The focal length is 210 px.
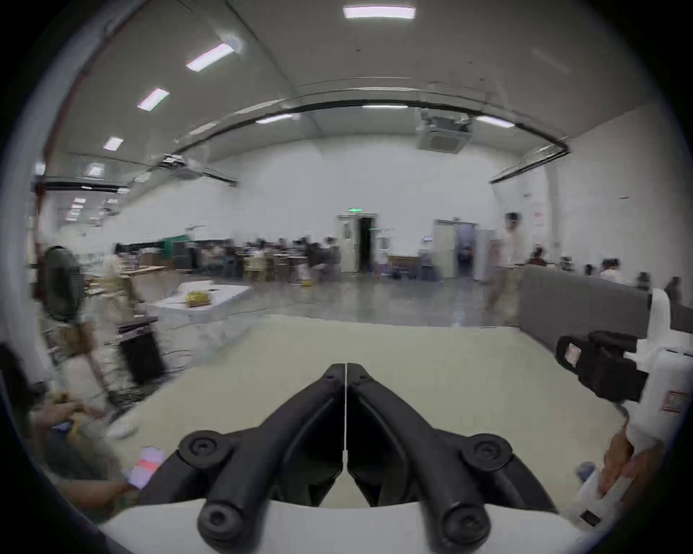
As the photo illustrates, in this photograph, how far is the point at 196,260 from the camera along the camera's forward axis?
21.340 feet

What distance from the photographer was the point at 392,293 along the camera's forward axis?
4.59 m

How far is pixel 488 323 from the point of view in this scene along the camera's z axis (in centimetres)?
262.2

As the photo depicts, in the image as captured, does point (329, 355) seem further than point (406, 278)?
No

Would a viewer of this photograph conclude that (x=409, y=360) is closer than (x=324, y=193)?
Yes

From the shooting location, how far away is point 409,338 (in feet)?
4.00

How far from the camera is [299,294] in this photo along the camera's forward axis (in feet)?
14.19

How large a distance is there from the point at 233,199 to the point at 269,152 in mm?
2571

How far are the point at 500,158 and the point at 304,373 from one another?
31.233ft

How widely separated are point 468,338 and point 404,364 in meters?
0.58

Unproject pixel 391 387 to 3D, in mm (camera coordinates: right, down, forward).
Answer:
(185, 451, 751)

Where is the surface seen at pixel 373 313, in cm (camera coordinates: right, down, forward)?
(42.2, 56.1, 319.8)

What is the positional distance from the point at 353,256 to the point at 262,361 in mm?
6726

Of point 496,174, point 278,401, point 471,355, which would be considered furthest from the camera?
point 496,174

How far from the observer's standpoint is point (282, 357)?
0.96m

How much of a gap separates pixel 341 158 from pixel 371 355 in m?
7.61

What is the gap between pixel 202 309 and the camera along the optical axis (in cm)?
87.9

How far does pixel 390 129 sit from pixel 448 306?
637.4 centimetres

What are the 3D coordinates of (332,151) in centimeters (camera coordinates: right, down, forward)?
(-53.6, -480.7, 684.8)

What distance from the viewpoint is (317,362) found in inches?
37.35

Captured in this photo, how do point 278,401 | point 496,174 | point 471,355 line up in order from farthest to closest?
point 496,174 → point 471,355 → point 278,401

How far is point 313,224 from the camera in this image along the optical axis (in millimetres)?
7476
